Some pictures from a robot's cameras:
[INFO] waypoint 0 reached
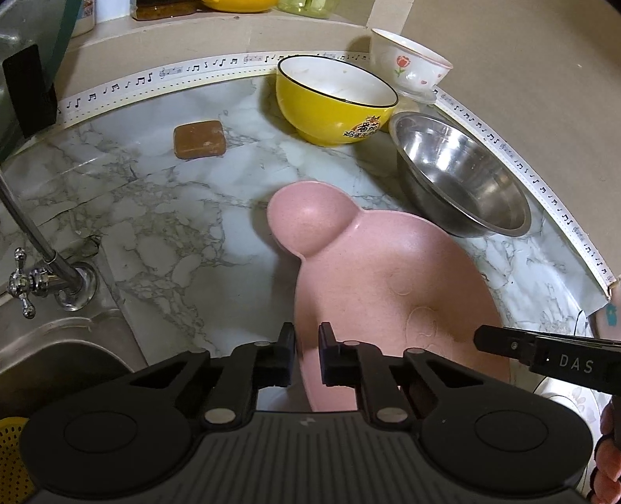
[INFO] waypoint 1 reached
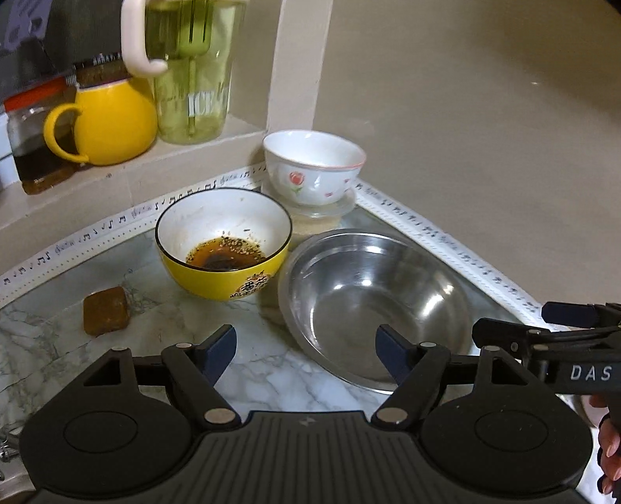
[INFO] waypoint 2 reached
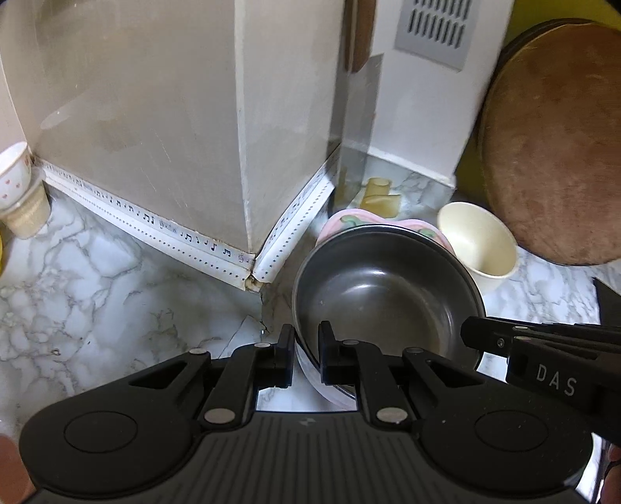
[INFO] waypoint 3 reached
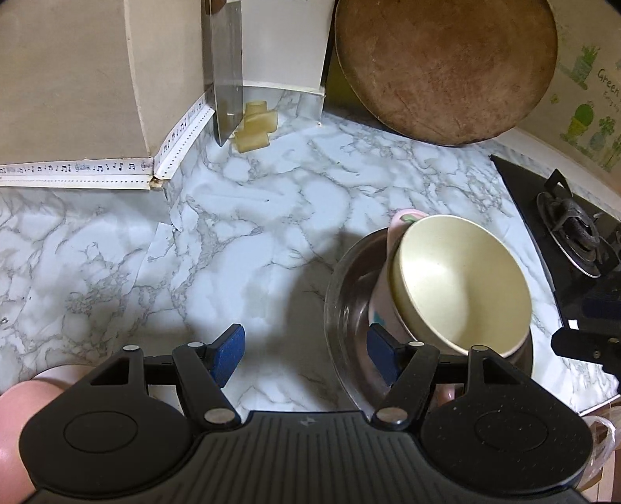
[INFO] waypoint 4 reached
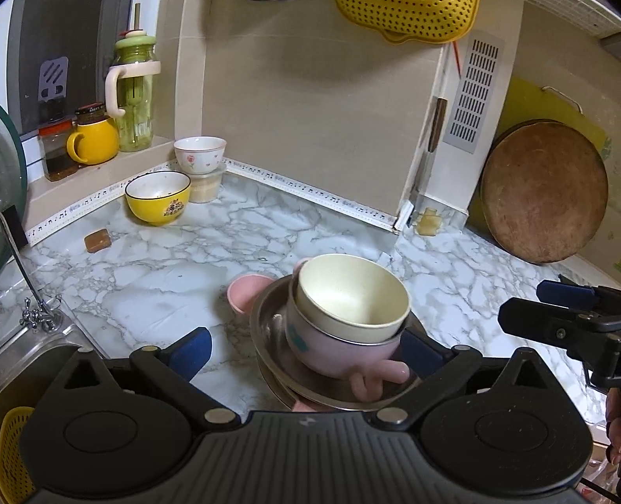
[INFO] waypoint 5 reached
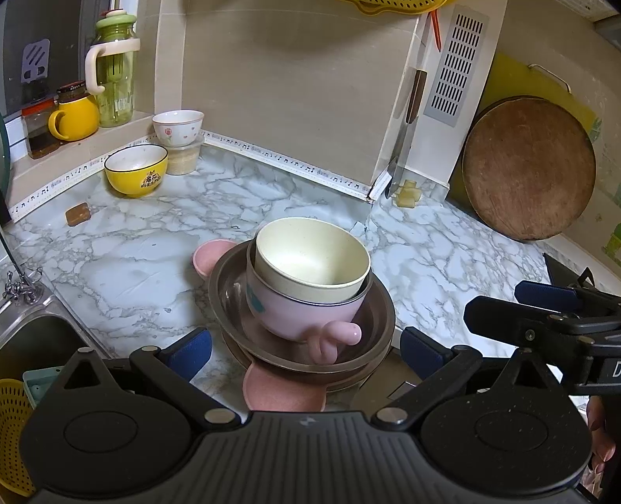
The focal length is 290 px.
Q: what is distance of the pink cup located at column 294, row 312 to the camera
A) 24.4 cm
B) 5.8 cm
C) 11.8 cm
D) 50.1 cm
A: A
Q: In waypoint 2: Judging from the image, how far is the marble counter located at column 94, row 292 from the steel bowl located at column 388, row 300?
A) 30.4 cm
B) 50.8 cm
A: A
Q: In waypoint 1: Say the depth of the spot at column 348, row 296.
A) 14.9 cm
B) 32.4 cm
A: B
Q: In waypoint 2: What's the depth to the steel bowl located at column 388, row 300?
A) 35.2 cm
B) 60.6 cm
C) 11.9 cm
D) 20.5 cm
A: D
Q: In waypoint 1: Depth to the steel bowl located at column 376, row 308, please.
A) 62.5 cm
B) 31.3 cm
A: B
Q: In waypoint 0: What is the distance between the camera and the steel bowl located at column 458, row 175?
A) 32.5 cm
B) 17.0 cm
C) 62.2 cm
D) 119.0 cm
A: A
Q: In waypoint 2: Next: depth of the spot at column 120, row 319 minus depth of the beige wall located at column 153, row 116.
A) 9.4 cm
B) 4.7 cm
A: A
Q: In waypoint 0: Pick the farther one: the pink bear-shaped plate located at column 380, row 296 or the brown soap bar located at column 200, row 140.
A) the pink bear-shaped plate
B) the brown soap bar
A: B
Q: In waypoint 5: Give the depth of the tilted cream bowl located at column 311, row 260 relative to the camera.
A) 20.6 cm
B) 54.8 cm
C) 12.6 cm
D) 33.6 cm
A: D
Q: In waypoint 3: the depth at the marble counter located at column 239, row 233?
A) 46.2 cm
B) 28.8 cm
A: B
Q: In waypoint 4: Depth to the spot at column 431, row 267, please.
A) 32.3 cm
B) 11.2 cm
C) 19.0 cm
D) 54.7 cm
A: D
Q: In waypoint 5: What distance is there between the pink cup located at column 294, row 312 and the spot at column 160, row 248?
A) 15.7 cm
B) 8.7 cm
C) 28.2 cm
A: C
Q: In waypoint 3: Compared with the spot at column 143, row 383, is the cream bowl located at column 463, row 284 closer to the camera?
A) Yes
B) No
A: B
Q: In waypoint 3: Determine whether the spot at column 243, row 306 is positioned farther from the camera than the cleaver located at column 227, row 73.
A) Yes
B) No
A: B
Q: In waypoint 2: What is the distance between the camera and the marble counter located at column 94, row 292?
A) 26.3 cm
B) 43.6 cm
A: A
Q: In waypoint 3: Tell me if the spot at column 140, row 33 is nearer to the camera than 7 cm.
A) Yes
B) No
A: B
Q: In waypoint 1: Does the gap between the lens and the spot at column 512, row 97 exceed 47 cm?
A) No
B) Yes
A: A
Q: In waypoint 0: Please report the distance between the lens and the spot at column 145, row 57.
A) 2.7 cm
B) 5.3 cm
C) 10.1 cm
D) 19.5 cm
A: D
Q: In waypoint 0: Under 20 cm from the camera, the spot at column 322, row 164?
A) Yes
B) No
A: B
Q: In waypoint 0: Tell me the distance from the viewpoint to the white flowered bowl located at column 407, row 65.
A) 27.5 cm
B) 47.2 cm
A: A
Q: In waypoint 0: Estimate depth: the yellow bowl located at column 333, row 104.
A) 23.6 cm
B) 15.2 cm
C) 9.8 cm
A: A
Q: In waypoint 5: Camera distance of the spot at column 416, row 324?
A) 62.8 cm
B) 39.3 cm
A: B
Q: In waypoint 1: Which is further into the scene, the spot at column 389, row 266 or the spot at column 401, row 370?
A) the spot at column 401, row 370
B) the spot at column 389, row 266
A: B
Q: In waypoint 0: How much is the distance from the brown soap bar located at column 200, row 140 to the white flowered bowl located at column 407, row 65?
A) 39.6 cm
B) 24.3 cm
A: B
